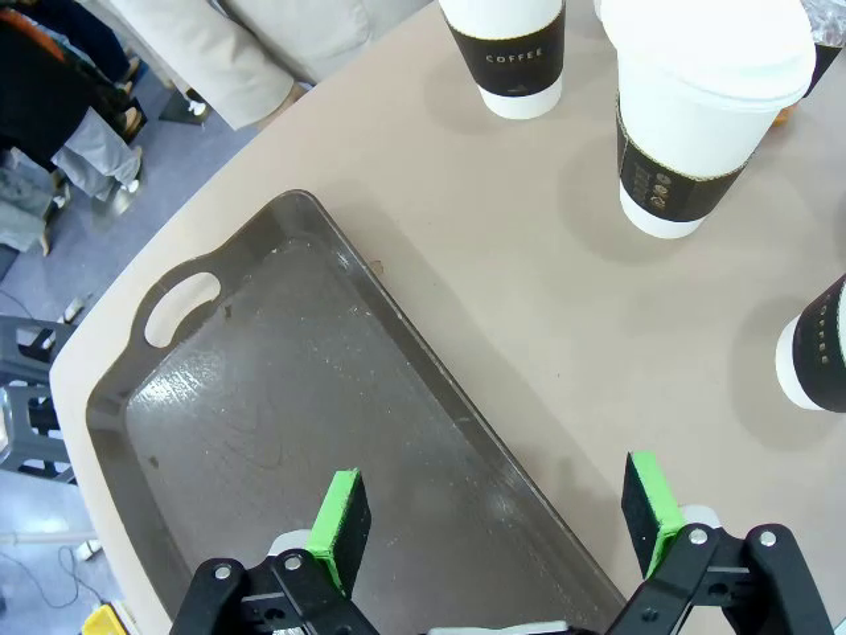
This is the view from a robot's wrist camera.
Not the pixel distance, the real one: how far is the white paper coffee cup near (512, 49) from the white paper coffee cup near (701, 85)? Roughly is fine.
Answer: 146 millimeters
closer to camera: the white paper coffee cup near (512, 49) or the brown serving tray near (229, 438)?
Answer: the white paper coffee cup
